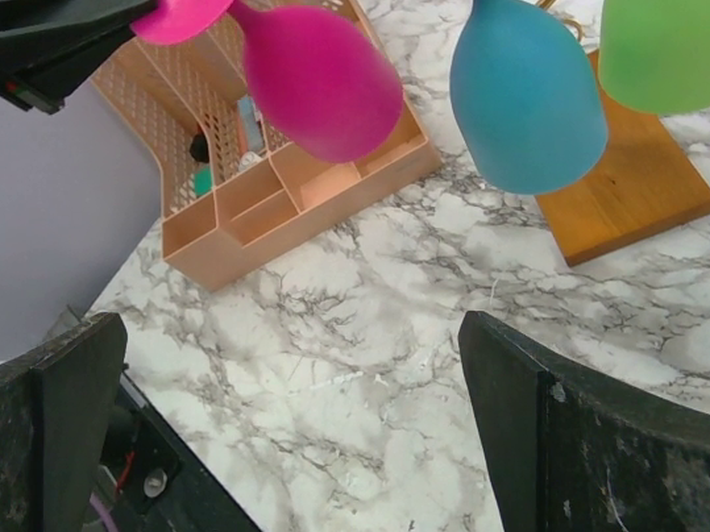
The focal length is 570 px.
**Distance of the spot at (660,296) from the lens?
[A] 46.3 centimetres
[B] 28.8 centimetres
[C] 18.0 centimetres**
[A]

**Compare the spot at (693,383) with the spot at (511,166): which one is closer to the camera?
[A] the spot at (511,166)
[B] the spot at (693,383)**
[A]

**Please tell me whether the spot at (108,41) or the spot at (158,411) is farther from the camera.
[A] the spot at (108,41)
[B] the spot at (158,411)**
[B]

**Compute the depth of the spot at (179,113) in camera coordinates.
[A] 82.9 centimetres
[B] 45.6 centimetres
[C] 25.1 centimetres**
[A]

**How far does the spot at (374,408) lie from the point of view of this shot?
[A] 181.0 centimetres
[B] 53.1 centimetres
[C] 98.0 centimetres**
[B]

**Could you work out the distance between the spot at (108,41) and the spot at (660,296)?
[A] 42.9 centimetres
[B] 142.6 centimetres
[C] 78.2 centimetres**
[A]

